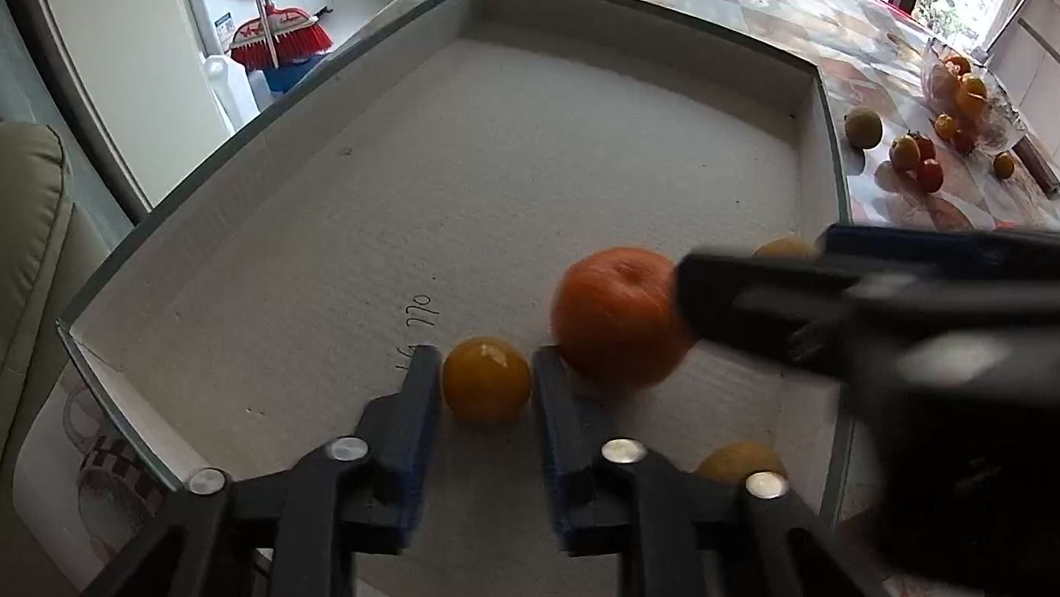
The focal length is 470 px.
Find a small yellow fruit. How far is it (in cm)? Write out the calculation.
Position in the image: (485, 379)
Endpoints: (486, 336), (486, 424)
Apparent size = 424 - 336 = 88 px
True size ≈ 2.2 cm
Distance = focal length × true size / apparent size = 470 × 2.2 / 88 = 11.8 cm
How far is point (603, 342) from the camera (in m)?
0.108
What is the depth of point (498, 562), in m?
0.098
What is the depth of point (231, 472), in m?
0.109
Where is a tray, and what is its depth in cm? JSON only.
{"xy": [636, 145], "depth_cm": 19.8}
